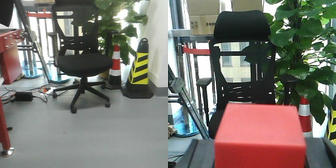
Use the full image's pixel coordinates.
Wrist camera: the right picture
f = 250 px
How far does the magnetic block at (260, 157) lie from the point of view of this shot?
0.08 m
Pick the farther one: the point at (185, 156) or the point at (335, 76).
the point at (335, 76)
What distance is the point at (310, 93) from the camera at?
1.88 m
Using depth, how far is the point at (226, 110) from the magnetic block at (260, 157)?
0.03 m
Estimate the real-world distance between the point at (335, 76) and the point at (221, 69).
0.90 m
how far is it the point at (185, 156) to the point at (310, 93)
1.84 m
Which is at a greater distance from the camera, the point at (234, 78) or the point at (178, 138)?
the point at (178, 138)
